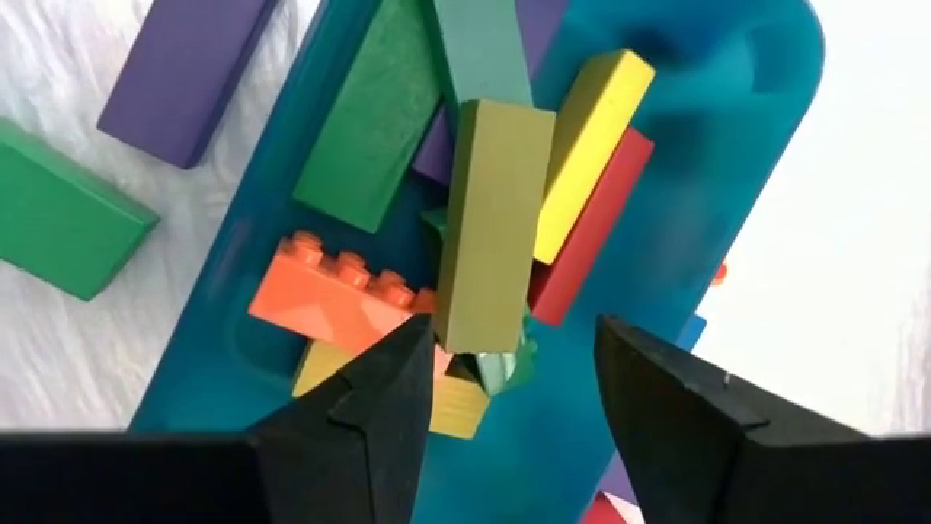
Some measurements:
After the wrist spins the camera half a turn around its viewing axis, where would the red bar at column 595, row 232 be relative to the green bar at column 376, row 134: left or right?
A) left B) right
A)
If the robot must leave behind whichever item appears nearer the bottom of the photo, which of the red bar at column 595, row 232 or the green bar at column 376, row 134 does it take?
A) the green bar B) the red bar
A)
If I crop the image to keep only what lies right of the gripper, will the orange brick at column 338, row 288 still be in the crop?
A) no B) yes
A)
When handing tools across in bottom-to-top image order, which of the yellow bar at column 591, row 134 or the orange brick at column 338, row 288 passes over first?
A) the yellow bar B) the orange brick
B)
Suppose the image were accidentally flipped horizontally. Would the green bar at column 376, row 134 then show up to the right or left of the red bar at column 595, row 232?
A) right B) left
A)
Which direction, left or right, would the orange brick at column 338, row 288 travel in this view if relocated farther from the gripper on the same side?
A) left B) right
A)
